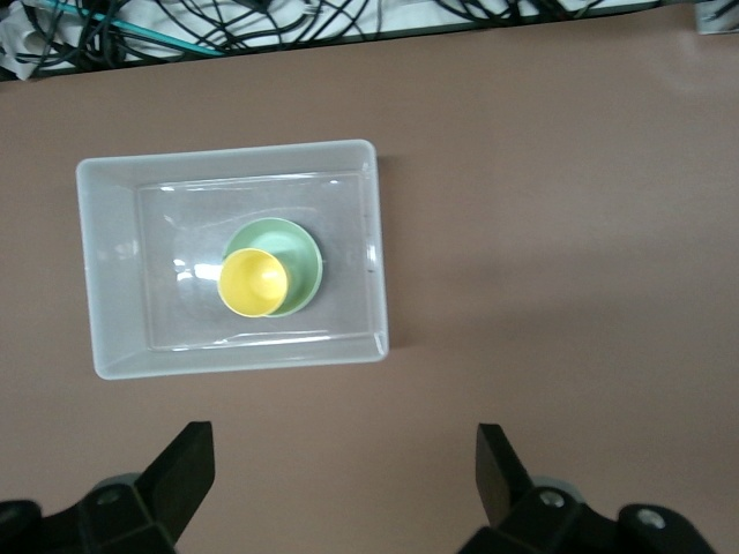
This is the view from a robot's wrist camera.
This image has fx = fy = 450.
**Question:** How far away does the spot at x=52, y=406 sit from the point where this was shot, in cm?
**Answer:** 57.8 cm

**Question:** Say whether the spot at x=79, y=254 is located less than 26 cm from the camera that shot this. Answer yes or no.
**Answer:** No

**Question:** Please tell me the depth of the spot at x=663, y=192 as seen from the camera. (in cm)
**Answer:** 58.6 cm

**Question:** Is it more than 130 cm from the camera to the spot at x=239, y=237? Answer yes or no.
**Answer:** No

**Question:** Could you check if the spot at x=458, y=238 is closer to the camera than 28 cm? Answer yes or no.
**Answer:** No

